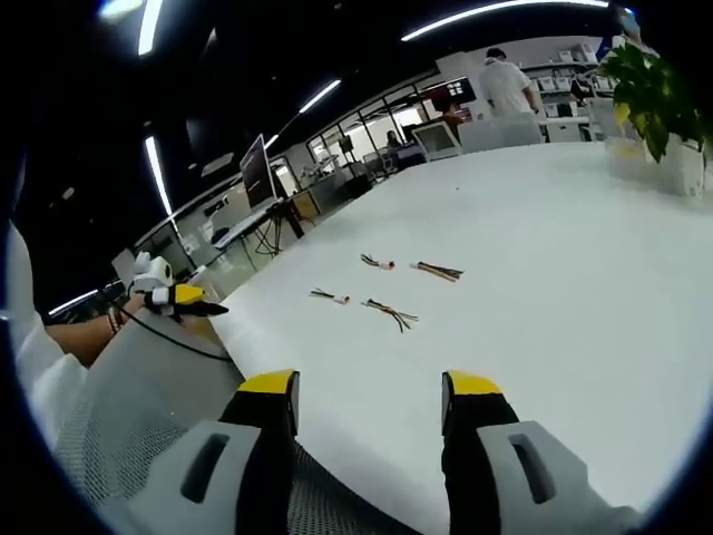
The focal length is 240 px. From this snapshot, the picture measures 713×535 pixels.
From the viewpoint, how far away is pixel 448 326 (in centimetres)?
21.1

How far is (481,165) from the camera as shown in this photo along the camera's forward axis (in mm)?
687

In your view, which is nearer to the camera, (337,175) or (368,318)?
(368,318)

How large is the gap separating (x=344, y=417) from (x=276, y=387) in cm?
11.3

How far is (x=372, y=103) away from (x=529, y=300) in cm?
625.2

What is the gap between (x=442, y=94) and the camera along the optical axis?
2.464 metres

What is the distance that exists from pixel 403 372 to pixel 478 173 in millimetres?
651

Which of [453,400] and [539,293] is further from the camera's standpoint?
[539,293]

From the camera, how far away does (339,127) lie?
5224 millimetres

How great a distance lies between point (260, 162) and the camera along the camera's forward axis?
2.327 ft

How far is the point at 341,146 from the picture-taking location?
476.1 cm

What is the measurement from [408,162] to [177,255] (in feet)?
18.899

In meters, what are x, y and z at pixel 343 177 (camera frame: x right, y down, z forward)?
(-0.519, -2.252, 5.312)

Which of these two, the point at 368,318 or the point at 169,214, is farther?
the point at 169,214

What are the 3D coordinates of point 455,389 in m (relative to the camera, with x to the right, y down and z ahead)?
(0.039, 0.051, 0.087)

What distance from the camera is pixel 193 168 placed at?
3.741 metres

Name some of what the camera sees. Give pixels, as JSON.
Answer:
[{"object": "potted plant", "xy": [657, 89]}]

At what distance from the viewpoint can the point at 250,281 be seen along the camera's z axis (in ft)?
2.084
